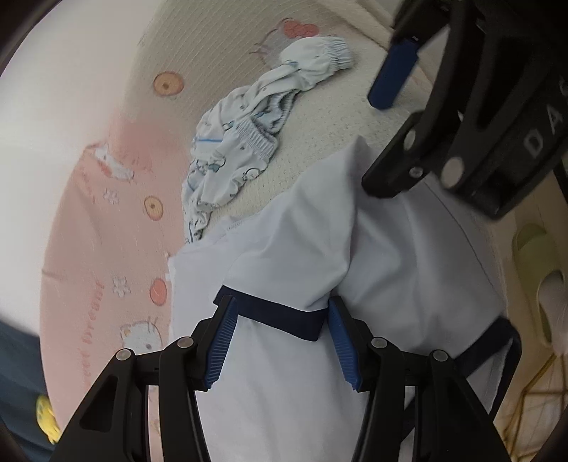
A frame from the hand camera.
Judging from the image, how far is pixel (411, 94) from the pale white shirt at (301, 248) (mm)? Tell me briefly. approx 129 mm
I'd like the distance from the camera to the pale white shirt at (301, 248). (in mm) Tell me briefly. Its depth is about 118 mm.
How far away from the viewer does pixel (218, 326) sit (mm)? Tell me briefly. 88 mm from the camera.
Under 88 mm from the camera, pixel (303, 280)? no
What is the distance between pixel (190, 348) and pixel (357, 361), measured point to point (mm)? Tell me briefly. Just about 62 mm.
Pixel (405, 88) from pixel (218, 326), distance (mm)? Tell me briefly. Looks like 184 mm.
